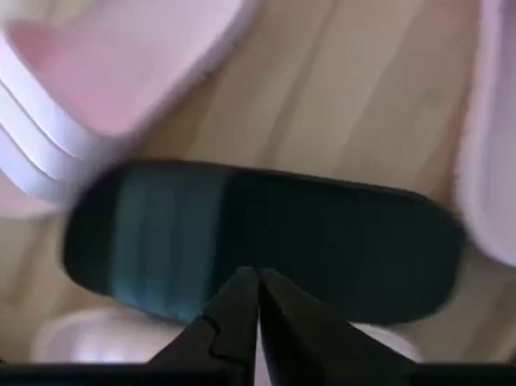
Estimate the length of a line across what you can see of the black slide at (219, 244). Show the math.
True size ~ 23.8 cm
Opposite edges: (67, 227), (458, 272)
Size in the image = sqrt((458 - 67)**2 + (272 - 227)**2) = 394 px
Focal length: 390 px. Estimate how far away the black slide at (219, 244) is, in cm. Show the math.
Distance = focal length * true size / size in the image = 390 * 23.8 / 394 = 23.6 cm
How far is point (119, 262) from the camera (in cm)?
23.2
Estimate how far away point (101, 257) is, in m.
0.240
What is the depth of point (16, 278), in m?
0.311
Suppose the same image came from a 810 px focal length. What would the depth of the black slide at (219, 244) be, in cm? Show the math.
Distance = focal length * true size / size in the image = 810 * 23.8 / 394 = 48.9 cm
